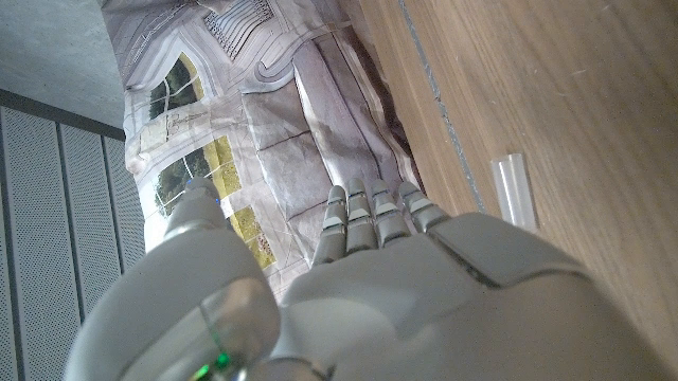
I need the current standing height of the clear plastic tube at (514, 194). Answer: 1.7 cm
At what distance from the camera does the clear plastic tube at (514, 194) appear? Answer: 19.9 cm
